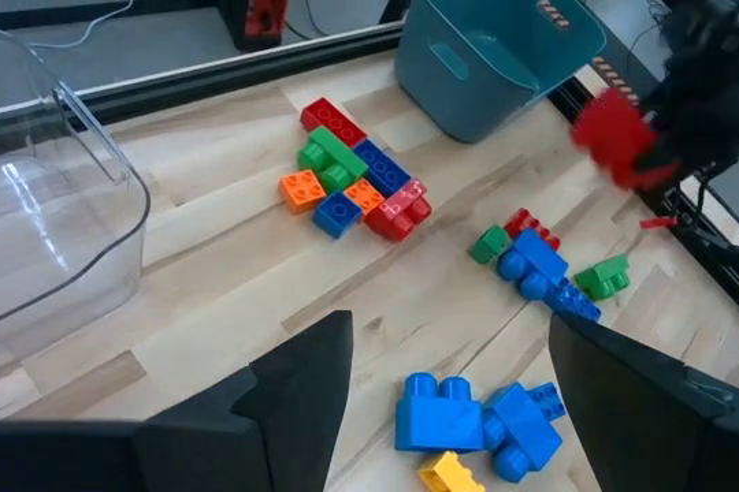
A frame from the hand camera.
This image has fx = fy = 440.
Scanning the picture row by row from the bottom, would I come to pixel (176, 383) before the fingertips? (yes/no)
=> Yes.
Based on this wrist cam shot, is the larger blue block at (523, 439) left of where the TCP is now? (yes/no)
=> no
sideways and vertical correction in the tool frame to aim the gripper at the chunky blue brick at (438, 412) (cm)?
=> The in-plane displacement from the gripper axis to the chunky blue brick at (438, 412) amounts to 0.9 centimeters to the right and 18.3 centimeters down.
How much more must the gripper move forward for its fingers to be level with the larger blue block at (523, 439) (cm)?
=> The larger blue block at (523, 439): 19.6 centimeters.
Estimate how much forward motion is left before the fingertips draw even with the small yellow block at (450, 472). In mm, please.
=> 157 millimeters more.
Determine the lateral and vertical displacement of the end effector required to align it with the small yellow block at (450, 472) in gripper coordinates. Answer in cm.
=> To line the gripper up with the small yellow block at (450, 472) in its own frame, it should move 1.7 centimeters to the right and 21.4 centimeters down.
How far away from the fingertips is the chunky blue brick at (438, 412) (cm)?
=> About 26.2 centimeters from the chunky blue brick at (438, 412).
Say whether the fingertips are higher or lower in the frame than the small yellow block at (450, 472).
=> The fingertips are higher in the frame.
